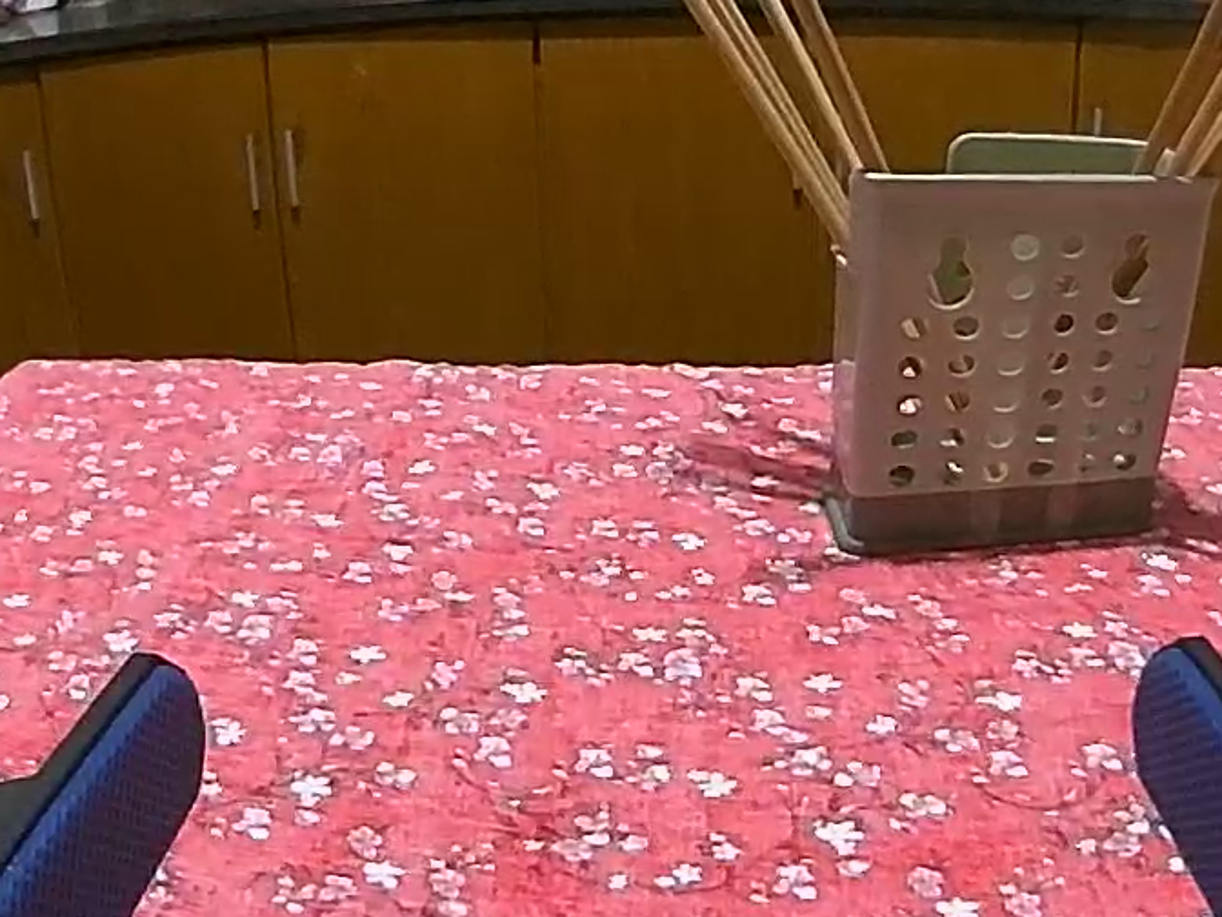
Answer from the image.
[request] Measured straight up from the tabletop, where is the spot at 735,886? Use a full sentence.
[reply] Relative to the tabletop, the height of the spot at 735,886 is 0.0 cm.
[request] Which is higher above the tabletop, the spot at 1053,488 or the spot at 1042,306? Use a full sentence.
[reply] The one that's higher is the spot at 1042,306.
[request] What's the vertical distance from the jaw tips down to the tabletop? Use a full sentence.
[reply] The tool tip's height over the tabletop is 14.0 cm.
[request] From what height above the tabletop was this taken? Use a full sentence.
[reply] The lens's height over the tabletop is 21.9 cm.
